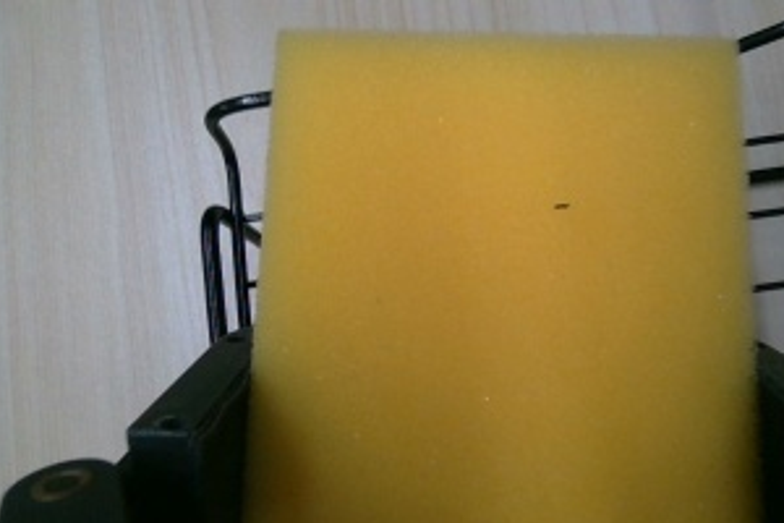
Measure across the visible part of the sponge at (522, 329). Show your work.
Actual size ≈ 6.6 cm
Edges: (254, 329), (751, 329)
Apparent size = 751 - 254 = 497 px
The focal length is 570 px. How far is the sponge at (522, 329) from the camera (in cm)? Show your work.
Distance from the camera = focal length × actual size / apparent size = 570 × 6.6 / 497 = 7.6 cm
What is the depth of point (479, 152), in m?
0.07
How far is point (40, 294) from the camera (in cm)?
18.5
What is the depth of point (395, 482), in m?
0.07
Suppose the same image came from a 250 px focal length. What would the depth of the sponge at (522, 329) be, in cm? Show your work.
Distance from the camera = focal length × actual size / apparent size = 250 × 6.6 / 497 = 3.3 cm
